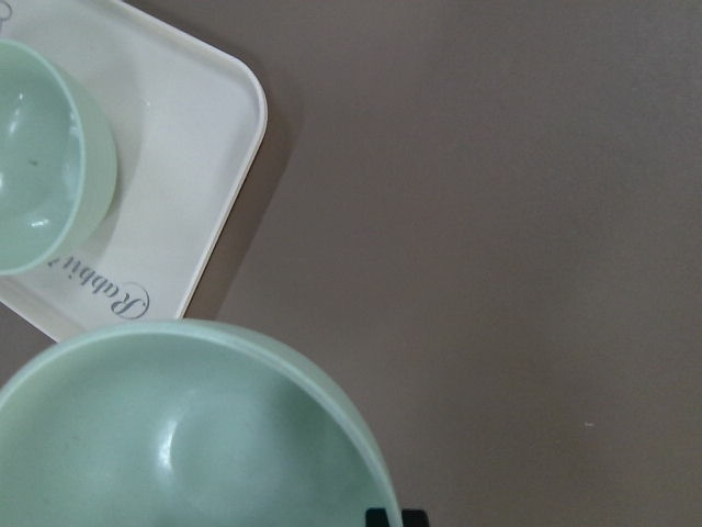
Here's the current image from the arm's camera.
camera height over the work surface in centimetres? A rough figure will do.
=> 28 cm
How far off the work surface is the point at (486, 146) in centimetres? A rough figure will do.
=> 0 cm
